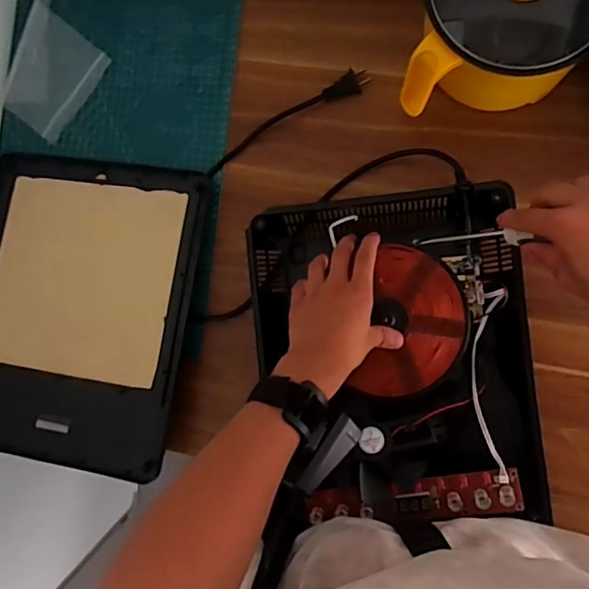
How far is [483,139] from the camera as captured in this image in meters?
0.561

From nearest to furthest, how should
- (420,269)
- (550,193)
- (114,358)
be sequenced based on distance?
(550,193), (420,269), (114,358)

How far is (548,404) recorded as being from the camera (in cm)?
54.3

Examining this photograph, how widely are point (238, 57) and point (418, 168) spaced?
0.250m

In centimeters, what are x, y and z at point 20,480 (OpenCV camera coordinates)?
(-39.5, 26.7, 77.3)

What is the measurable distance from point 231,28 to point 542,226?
1.430ft

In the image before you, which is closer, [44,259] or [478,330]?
[478,330]

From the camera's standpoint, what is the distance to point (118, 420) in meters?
0.589

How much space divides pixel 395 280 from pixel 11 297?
1.457ft

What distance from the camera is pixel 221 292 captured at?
23.49 inches

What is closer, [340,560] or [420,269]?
[340,560]

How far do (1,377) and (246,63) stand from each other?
469 mm

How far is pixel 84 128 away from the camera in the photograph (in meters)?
0.633

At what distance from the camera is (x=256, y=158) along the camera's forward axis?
1.957 ft

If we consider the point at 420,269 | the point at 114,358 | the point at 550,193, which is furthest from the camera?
the point at 114,358

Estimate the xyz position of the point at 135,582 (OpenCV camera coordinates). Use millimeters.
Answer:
(-89, 160, 301)

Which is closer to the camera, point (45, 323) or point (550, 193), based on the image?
point (550, 193)

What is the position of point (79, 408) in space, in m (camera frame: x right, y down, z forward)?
(-0.244, 0.128, 0.602)

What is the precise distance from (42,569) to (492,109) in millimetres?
901

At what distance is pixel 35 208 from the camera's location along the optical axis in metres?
0.627

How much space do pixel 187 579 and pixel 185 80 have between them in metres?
0.527

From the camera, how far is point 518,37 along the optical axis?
516 mm

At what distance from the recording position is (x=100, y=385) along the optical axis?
59.2 cm
